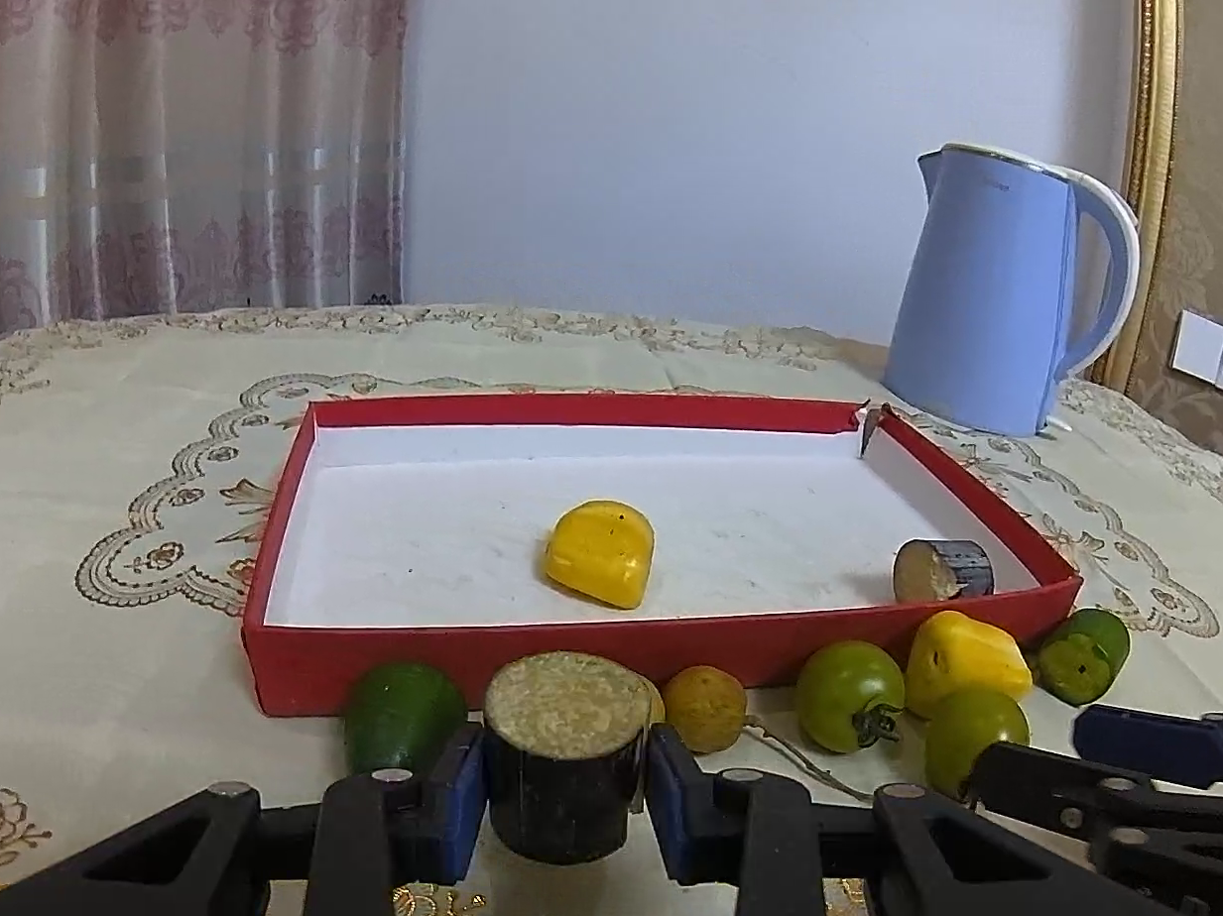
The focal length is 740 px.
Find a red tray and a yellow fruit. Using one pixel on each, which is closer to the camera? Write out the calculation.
Red tray: at (415, 514), depth ≈ 31.7 cm
Yellow fruit: at (707, 706), depth ≈ 20.4 cm
Depths: 20.4 < 31.7
Closer to the camera: yellow fruit
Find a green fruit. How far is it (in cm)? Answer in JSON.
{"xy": [850, 683], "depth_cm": 20.5}
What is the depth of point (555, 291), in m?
1.304
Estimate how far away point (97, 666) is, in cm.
21.6
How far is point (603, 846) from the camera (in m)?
0.138
